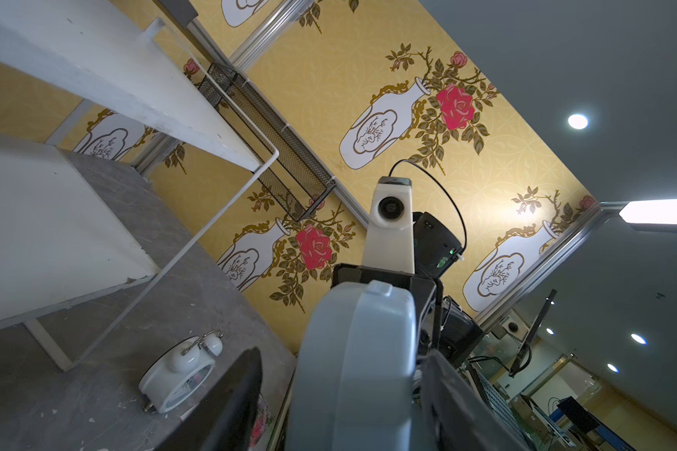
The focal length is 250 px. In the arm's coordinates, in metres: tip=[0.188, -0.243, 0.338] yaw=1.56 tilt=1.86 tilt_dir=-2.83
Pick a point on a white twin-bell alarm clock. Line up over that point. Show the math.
White twin-bell alarm clock: pixel (173, 377)
Where the gripper would land: (336, 363)
Offset right in the image ≈ -0.038 m
Offset up in the image ≈ 0.227 m, ignoring height (the point only appears below the landing spot because of the viewpoint)
Image right, in the arm's axes = (cos(yaw), sin(yaw)) = (cos(1.56), sin(1.56)) = (0.011, 1.000)
Image up, in the arm's axes = (-sin(yaw), cos(yaw)) = (-1.000, 0.011)
Move = offset right * image right + offset up * image up = -0.038 * (0.011, 1.000) + 0.227 * (-1.000, 0.011) = (-0.227, -0.036) m
Target = tip + move = (0.188, -0.243) + (-0.227, -0.036) = (-0.039, -0.279) m
Length of the move = sqrt((-0.227)^2 + (-0.036)^2) = 0.230 m
Lined up to begin with (within 0.02 m)? 0.230 >= 0.02, so no
